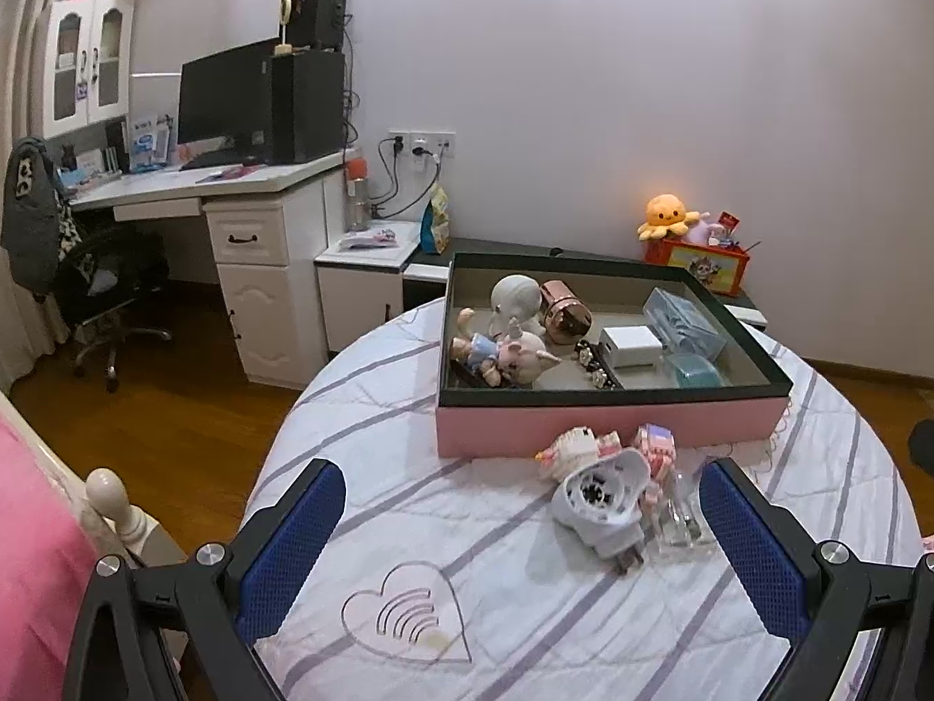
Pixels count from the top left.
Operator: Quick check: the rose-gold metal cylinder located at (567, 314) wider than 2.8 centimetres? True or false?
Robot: true
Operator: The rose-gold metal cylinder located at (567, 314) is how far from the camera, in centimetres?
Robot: 40
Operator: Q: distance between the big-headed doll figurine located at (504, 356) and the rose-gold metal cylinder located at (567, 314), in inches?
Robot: 4
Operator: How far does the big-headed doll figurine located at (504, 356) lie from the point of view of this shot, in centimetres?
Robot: 33
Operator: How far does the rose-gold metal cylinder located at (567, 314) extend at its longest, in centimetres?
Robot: 7
